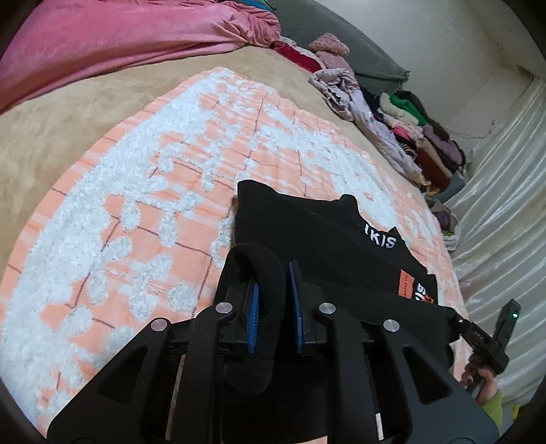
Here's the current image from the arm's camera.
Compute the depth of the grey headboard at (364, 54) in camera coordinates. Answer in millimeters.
1304
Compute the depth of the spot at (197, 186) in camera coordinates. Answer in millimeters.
182
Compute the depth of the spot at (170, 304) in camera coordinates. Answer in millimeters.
118
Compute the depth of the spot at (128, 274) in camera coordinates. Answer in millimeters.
112
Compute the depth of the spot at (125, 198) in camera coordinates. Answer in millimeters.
137
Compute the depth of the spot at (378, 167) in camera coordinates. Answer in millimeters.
570
